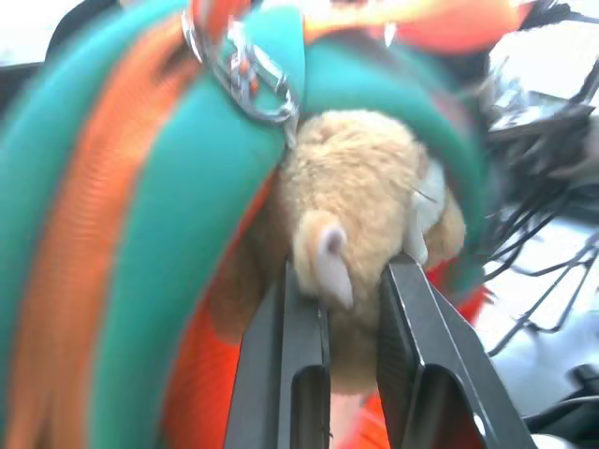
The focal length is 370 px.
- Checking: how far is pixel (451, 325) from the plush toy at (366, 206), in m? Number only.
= 0.027
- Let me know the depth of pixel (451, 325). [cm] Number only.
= 6.6
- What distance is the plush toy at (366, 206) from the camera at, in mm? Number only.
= 74
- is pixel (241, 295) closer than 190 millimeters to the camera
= Yes.
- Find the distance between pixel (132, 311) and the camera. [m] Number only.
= 0.066
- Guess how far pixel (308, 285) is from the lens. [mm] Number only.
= 70
